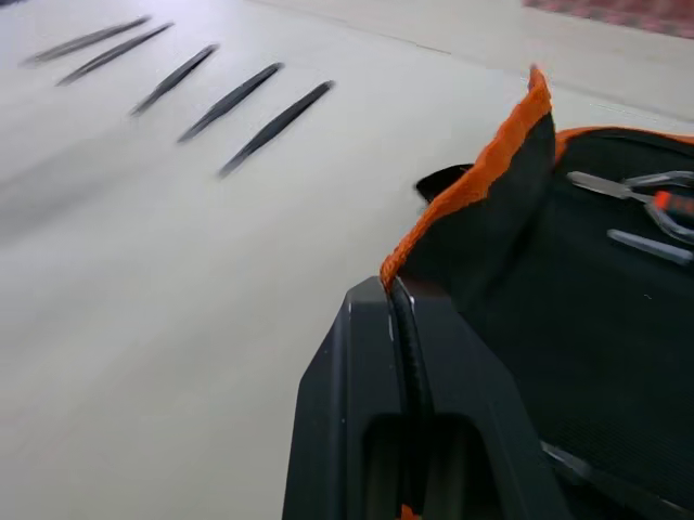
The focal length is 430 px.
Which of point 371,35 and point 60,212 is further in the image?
point 371,35

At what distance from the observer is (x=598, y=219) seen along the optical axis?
0.168m

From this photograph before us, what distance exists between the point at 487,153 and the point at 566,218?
0.232ft

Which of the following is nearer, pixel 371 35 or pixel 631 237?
pixel 631 237

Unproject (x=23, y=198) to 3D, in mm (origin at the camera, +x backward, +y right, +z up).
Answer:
(-216, -168, 30)

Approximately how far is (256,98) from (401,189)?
0.131 meters

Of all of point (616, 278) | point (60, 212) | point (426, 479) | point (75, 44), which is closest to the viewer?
point (426, 479)

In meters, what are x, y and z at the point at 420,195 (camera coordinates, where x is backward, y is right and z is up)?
(-0.183, 0.030, 0.026)

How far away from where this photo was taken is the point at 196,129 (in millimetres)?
245

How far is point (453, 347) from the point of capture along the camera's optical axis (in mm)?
67

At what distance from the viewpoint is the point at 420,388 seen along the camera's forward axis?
0.061 metres

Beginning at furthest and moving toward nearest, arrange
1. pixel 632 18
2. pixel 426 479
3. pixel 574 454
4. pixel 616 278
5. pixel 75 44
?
pixel 75 44 → pixel 632 18 → pixel 616 278 → pixel 574 454 → pixel 426 479

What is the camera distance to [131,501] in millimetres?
110

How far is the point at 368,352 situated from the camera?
65 mm

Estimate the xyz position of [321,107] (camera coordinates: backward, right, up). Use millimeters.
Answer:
(-246, -16, 87)

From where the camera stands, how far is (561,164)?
188 millimetres

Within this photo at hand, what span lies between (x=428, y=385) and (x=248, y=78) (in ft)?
0.903

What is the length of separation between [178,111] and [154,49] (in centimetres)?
12.3

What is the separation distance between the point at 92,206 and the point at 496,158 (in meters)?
0.187

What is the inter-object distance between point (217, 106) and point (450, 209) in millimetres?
204

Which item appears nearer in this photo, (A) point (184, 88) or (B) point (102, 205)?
(B) point (102, 205)

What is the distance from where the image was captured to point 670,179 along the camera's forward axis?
17.7 centimetres

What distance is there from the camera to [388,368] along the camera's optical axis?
0.206 ft
